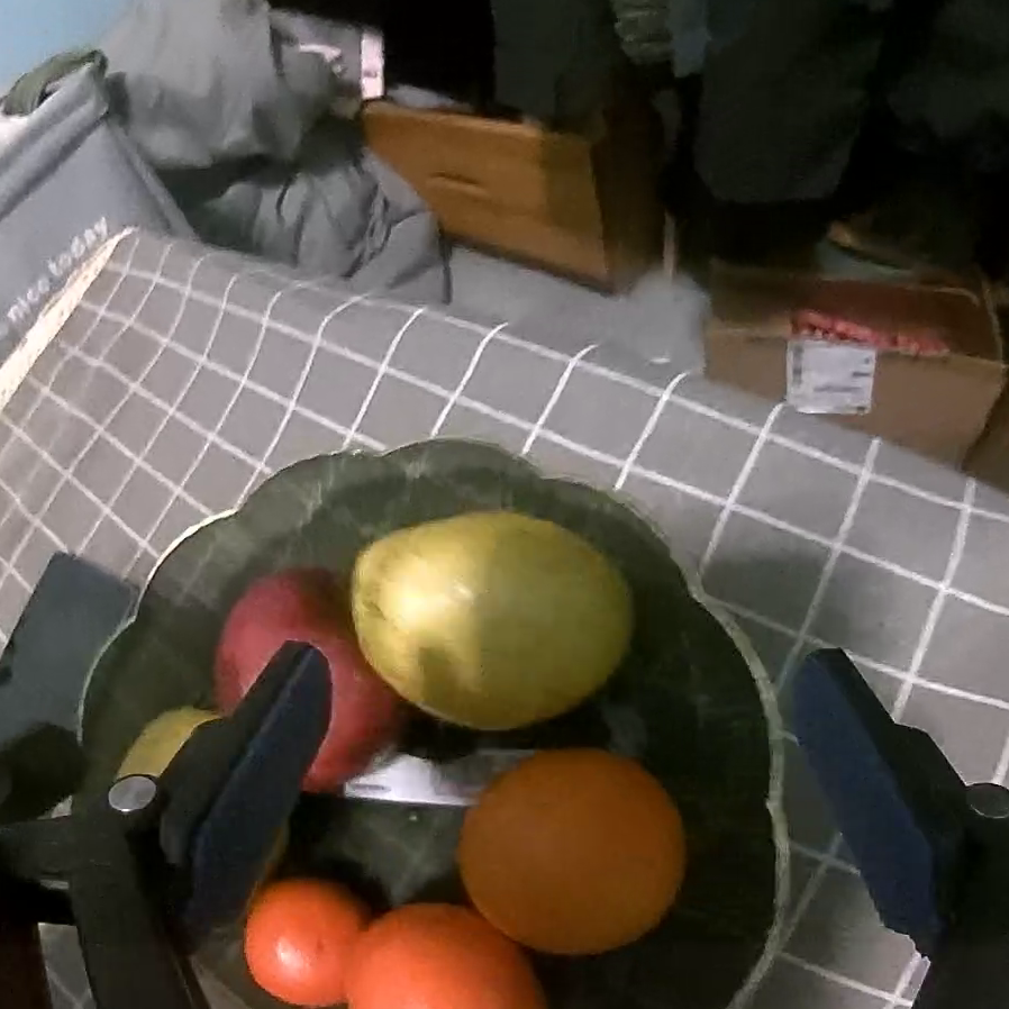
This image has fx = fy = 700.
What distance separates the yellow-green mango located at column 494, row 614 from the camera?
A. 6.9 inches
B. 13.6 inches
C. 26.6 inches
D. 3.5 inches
A. 6.9 inches
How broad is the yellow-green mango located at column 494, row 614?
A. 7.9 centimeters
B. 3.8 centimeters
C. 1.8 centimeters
A. 7.9 centimeters
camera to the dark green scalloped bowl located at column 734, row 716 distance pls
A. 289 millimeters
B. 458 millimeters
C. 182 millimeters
C. 182 millimeters
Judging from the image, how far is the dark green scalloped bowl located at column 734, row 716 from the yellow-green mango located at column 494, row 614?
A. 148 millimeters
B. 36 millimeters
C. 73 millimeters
C. 73 millimeters
